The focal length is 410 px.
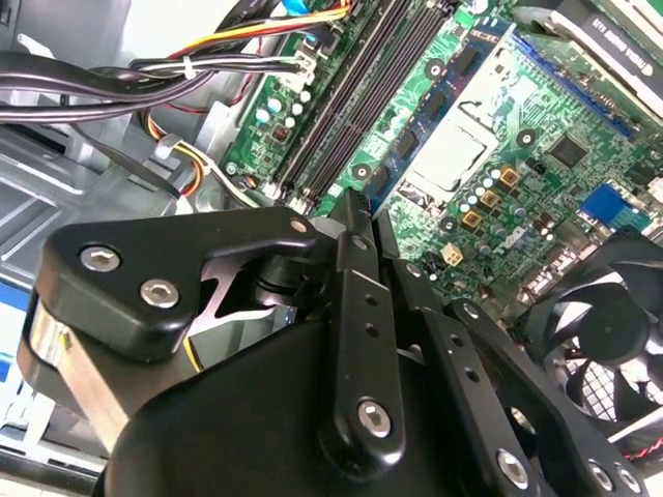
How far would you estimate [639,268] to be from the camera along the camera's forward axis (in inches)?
8.52

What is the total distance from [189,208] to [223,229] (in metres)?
0.13

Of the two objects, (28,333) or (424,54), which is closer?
(28,333)

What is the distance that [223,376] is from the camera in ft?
0.22

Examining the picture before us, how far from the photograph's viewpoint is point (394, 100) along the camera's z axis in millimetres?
245

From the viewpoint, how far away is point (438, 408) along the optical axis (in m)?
0.08

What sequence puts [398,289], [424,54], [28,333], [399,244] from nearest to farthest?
1. [28,333]
2. [398,289]
3. [424,54]
4. [399,244]

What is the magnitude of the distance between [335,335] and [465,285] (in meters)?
0.26

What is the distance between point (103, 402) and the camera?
0.219 ft

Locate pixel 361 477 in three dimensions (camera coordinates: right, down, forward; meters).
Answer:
(0.005, 0.035, 0.061)

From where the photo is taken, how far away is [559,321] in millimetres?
249

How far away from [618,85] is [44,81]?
23.0cm

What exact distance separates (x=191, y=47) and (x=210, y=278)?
0.443ft

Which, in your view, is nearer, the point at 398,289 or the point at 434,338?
the point at 434,338

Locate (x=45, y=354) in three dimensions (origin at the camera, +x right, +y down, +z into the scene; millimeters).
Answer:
(-54, 21, 77)

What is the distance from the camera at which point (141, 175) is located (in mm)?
203

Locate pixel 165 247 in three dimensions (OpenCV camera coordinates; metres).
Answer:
(-0.034, 0.001, 0.083)

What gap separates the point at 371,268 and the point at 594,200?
23.5cm

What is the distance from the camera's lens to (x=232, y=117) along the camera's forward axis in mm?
259

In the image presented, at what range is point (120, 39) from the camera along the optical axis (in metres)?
0.24

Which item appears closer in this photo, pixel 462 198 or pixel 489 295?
pixel 462 198

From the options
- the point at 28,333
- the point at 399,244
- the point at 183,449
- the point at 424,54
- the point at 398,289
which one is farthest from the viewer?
the point at 399,244

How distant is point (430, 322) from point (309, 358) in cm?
3.4
